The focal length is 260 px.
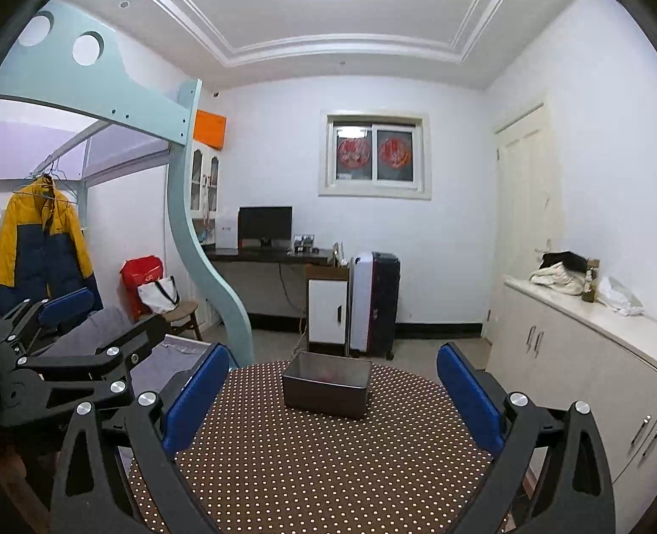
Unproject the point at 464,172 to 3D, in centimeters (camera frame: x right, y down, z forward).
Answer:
(127.2, -89.0, 211.6)

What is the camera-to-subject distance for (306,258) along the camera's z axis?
72.59 inches

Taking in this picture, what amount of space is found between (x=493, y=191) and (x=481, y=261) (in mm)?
700

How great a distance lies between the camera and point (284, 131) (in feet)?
7.379

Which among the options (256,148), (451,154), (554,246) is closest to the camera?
(554,246)

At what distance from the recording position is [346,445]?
317mm

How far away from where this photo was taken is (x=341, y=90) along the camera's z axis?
7.004ft

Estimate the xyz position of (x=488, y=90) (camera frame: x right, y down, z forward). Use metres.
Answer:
(1.627, -1.823, 1.868)

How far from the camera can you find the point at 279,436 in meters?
0.333

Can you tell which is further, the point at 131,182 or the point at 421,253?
the point at 421,253

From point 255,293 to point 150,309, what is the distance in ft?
3.737

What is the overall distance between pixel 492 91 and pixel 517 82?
1.722 ft

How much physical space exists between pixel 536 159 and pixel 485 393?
82.80 inches

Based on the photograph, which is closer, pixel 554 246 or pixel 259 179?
pixel 554 246

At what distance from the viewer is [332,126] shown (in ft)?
7.412

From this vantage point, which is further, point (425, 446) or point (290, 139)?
point (290, 139)

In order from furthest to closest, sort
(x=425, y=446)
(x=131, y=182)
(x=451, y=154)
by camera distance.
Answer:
1. (x=451, y=154)
2. (x=131, y=182)
3. (x=425, y=446)

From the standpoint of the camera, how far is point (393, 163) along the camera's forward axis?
7.430 feet

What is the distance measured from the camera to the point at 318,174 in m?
2.274

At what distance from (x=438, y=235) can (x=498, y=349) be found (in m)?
1.275

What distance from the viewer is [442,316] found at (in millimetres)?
2331

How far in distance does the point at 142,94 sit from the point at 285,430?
985 millimetres

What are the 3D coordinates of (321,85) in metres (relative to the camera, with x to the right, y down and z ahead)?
(-0.075, -1.778, 2.143)
